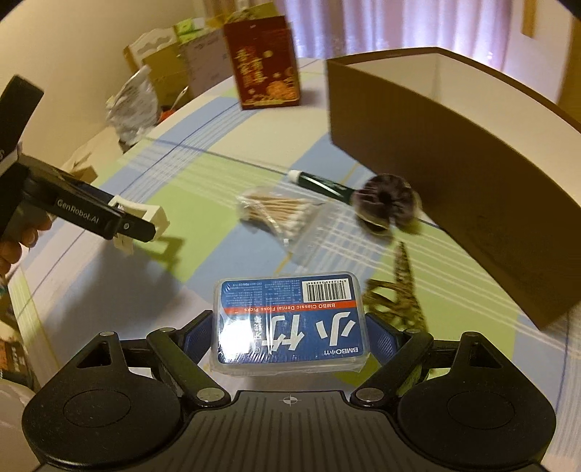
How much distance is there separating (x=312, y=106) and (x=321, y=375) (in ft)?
1.368

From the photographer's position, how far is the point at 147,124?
1.000 metres

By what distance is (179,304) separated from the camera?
9.18 inches

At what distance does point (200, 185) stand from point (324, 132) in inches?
7.52

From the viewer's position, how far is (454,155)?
18.3 centimetres

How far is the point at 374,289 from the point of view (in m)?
0.217

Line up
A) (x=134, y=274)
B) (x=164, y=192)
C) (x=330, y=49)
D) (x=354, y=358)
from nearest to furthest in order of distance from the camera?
(x=354, y=358) < (x=134, y=274) < (x=164, y=192) < (x=330, y=49)

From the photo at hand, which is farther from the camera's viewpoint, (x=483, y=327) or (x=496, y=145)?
(x=483, y=327)

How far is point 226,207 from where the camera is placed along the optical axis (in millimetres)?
300

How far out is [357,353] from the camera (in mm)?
113

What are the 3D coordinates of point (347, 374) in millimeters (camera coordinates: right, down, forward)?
(41, 88, 177)

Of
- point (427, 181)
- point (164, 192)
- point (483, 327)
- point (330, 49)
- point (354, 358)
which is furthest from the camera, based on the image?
point (330, 49)

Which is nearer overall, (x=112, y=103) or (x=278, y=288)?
(x=278, y=288)

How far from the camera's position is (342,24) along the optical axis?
1040 mm

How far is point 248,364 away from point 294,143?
0.319m

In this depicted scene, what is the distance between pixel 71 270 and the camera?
27.7 centimetres

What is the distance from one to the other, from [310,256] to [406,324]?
10.4 centimetres

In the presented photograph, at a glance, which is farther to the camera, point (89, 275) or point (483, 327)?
point (89, 275)

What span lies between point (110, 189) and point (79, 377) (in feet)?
1.375

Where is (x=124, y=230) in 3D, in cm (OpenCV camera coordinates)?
(-13.6, -1.7, 19.3)

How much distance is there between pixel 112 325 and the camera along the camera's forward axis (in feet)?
0.740

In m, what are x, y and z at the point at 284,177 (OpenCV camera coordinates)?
(-0.006, -0.088, 0.318)

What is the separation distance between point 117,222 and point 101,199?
0.427ft
